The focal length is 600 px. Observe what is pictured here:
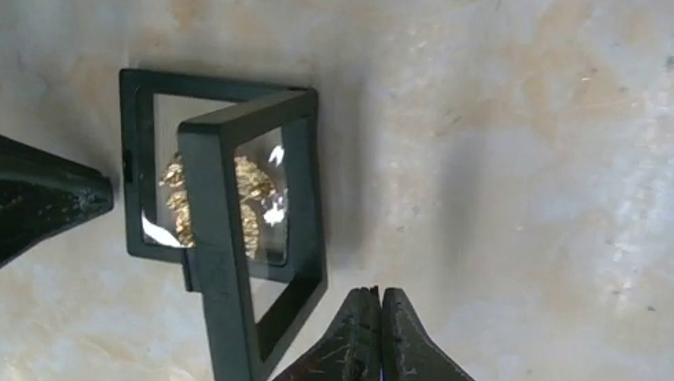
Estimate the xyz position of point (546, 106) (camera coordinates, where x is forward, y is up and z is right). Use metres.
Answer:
(0.185, 0.027, 0.067)

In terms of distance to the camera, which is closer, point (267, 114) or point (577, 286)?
point (267, 114)

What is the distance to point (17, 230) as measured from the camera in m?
0.206

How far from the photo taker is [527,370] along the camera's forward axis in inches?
8.21

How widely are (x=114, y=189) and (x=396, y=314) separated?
157 millimetres

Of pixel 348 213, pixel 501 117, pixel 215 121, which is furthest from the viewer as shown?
pixel 348 213

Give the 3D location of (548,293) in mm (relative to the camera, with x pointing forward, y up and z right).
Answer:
(199, -36, 73)

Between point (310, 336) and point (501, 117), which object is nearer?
point (501, 117)

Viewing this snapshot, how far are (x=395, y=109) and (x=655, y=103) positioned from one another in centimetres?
8.2

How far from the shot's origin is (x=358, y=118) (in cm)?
20.4

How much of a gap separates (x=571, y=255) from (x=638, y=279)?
24mm

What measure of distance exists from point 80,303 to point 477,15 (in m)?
0.196

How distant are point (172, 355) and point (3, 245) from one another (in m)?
0.080

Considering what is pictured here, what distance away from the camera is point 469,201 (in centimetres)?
19.9

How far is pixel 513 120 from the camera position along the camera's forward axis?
7.42 inches

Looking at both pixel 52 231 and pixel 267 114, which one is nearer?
pixel 267 114

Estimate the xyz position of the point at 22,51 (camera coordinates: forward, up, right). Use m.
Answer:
(0.234, 0.051, -0.116)

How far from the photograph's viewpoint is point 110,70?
0.225 meters

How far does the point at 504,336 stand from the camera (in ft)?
0.682

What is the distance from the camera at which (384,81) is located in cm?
19.8

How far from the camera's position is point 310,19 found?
0.200m

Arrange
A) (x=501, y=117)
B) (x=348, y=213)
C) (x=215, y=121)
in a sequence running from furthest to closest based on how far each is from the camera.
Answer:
1. (x=348, y=213)
2. (x=501, y=117)
3. (x=215, y=121)

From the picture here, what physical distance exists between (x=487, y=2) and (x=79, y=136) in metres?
0.158
